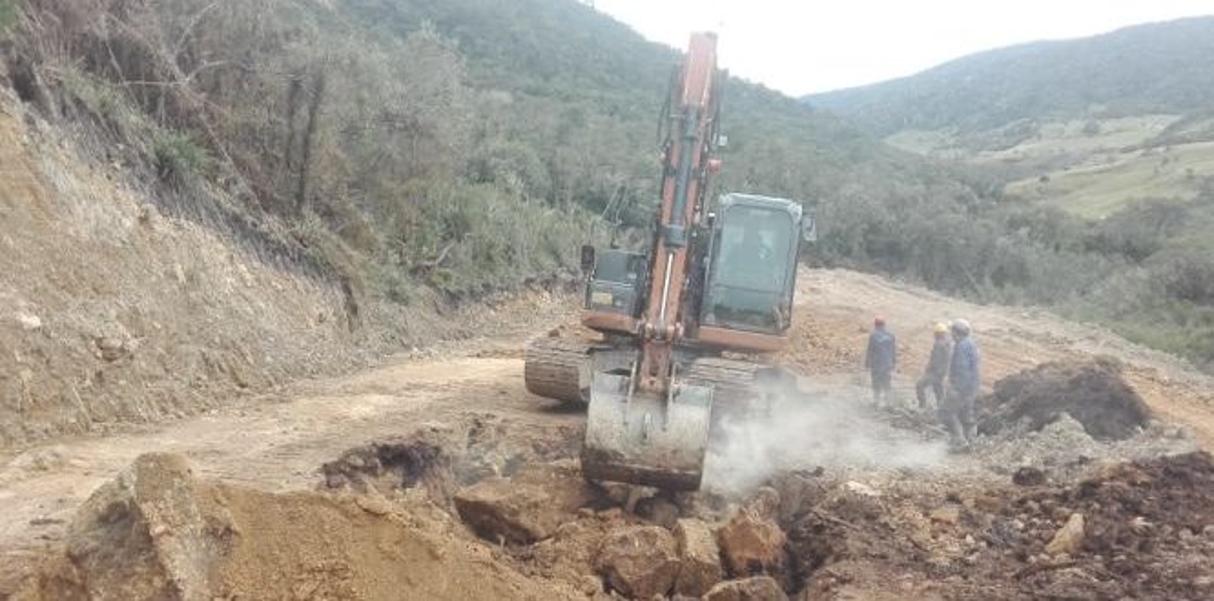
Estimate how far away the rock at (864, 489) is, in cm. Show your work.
Opposite edges: (844, 484), (880, 495)
True size ≈ 27.6 cm
Apparent size = √((880 − 844)² + (495 − 484)²) = 38 px
Focal length ≈ 1110 px
Distance = focal length × true size ÷ apparent size = 1110 × 27.6 ÷ 38 = 806.2 cm
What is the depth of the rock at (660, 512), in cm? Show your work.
Opposite edges: (635, 512), (679, 513)
True size ≈ 30.5 cm
Apparent size = √((679 − 635)² + (513 − 512)²) = 44 px
Distance = focal length × true size ÷ apparent size = 1110 × 30.5 ÷ 44 = 769.4 cm
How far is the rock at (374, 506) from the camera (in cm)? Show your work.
Opposite edges: (355, 501), (392, 506)
True size ≈ 18.4 cm
Apparent size = √((392 − 355)² + (506 − 501)²) = 37 px
Distance = focal length × true size ÷ apparent size = 1110 × 18.4 ÷ 37 = 552.0 cm
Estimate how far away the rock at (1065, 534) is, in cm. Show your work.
Opposite edges: (1083, 514), (1051, 554)
True size ≈ 31.9 cm
Apparent size = √((1083 − 1051)² + (554 − 514)²) = 51 px
Distance = focal length × true size ÷ apparent size = 1110 × 31.9 ÷ 51 = 694.3 cm
